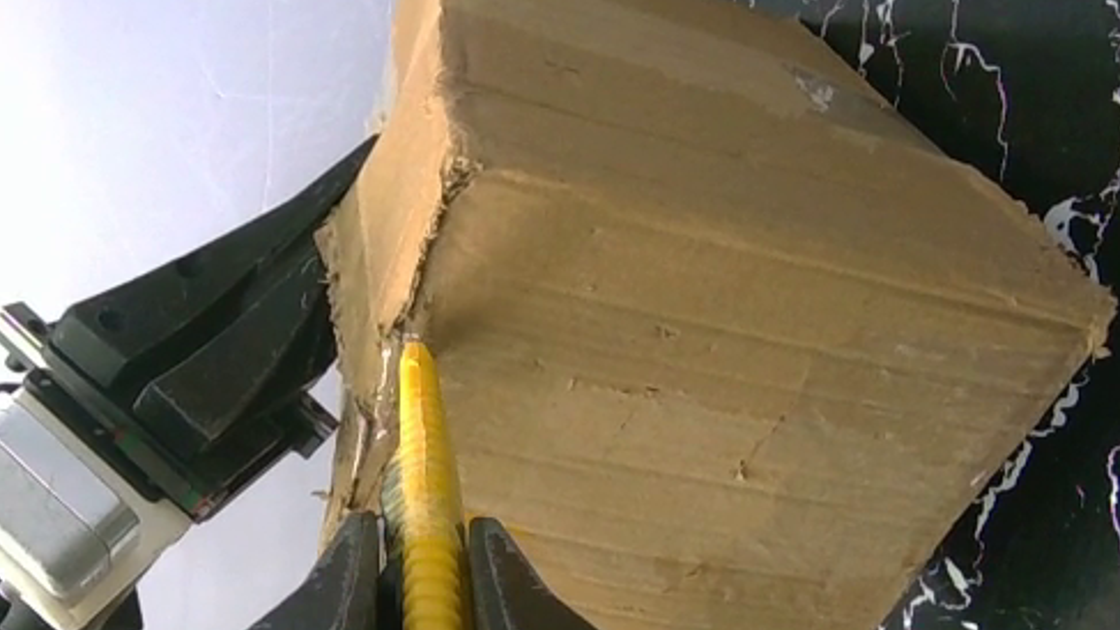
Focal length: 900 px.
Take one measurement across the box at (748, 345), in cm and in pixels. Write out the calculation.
Real span ≈ 20.2 cm
Endpoints: (334, 218), (1023, 431)
Apparent span = √((1023 − 334)² + (431 − 218)²) = 721 px
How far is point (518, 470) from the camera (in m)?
0.24
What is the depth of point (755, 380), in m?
0.23
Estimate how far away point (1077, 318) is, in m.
0.22
